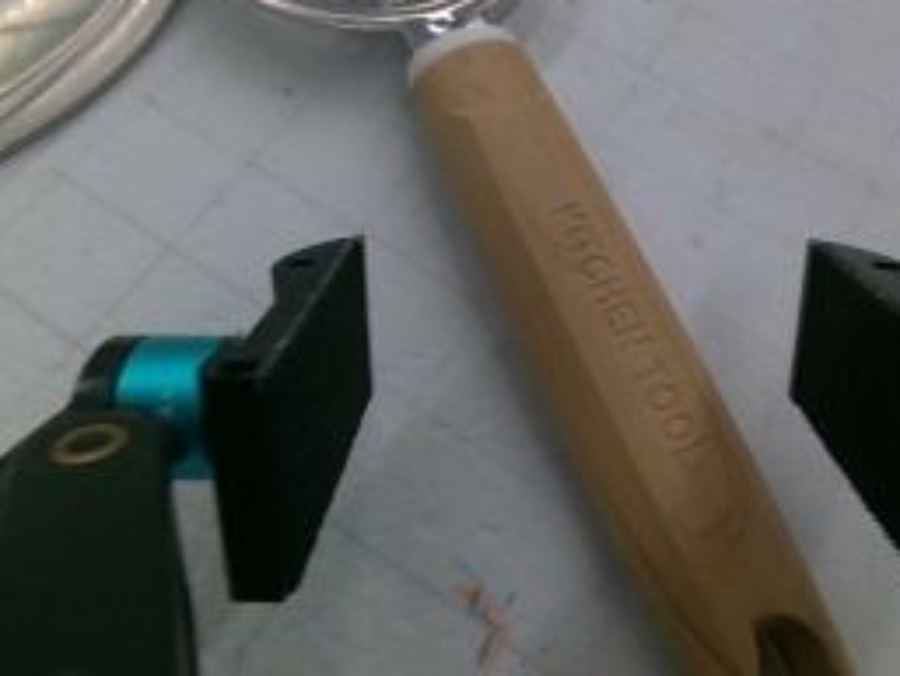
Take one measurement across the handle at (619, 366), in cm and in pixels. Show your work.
Actual span ≈ 2.1 cm
Edge pixels: (550, 401), (685, 334)
Span in the image = sqrt((685 - 550)^2 + (401 - 334)^2) = 151 px
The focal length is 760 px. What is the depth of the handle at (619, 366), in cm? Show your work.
Depth = focal length * actual span / span in the image = 760 * 2.1 / 151 = 10.6 cm
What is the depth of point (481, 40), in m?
0.123
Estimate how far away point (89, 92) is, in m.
0.133
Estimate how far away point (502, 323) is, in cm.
12.1
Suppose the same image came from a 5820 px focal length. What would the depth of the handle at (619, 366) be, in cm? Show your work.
Depth = focal length * actual span / span in the image = 5820 * 2.1 / 151 = 80.9 cm
